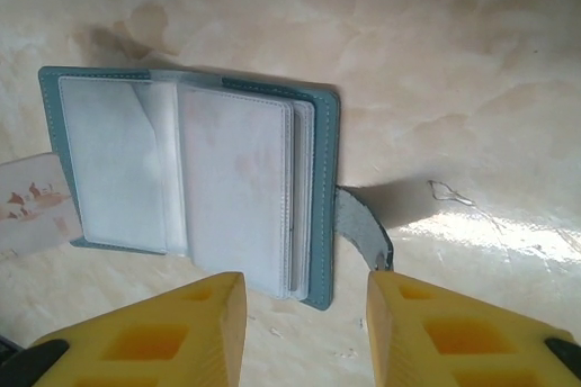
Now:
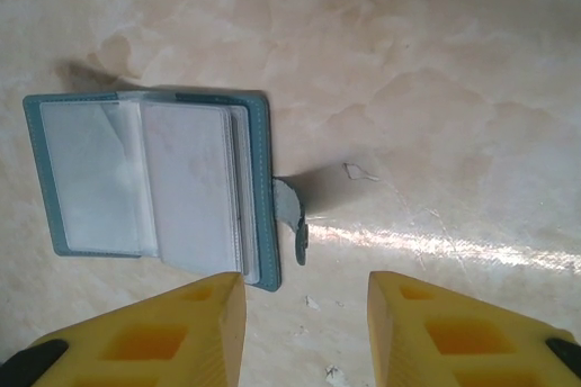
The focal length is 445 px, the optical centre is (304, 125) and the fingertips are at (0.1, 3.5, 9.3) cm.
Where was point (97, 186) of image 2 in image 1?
[121, 174]
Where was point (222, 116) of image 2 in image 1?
[283, 112]
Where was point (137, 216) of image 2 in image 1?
[166, 211]
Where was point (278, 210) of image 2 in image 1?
[339, 223]
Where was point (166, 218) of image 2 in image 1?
[200, 218]
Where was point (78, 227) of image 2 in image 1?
[96, 217]
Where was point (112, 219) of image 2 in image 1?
[135, 212]
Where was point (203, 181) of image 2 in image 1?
[251, 183]
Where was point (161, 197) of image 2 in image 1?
[197, 194]
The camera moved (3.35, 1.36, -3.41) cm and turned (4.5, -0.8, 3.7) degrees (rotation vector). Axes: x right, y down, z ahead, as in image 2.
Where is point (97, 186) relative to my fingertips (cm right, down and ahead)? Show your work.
Match in image 1: (121, 174)
Lens distortion: small
Corrected for the turn = (121, 174) rotated by (-4.5, 0.8, -3.7) degrees = (131, 221)
Parallax in y = 221 - 186 = 35 px
Pixels from centre = 221 - 125 = 96 px
Depth = (focal length · move down - pixels from centre · move ahead) / parallax = (445 · 1.36 - 96 · (-3.41)) / 35 = (605.2 - (-327.36)) / 35 = 932.56 / 35 = 26.6 cm
Right of the camera = (x - centre x) · depth / focal length = (97 - 304) · 26.6 / 445 = -12.4 cm
Down from the camera = (y - centre y) · depth / focal length = (186 - 125) · 26.6 / 445 = 3.6 cm
From the fingertips = (right, down, depth) - fingertips = (-12.4, 3.6, 26.6) - (0.1, 3.5, 9.3) = (-12.5, 0.1, 17.3) cm
Between the fingers? no
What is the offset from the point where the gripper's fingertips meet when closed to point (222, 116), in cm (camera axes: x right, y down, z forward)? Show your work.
Match in image 1: (283, 112)
Lens distortion: small
Corrected for the turn = (283, 112) rotated by (-4.5, 0.8, -3.7) degrees = (290, 148)
Parallax in x = 290 - 222 = 68 px
Pixels from centre = 290 - 304 = -14 px
Depth = (focal length · move right - pixels from centre · move ahead) / parallax = (445 · 3.35 - (-14) · (-3.41)) / 68 = (1490.75 - 47.74) / 68 = 1443.01 / 68 = 21.2 cm
Right of the camera = (x - centre x) · depth / focal length = (222 - 304) · 21.2 / 445 = -3.9 cm
Down from the camera = (y - centre y) · depth / focal length = (116 - 125) · 21.2 / 445 = -0.4 cm
From the fingertips = (right, down, depth) - fingertips = (-3.9, -0.4, 21.2) - (0.1, 3.5, 9.3) = (-4.0, -3.9, 11.9) cm
Between the fingers? no
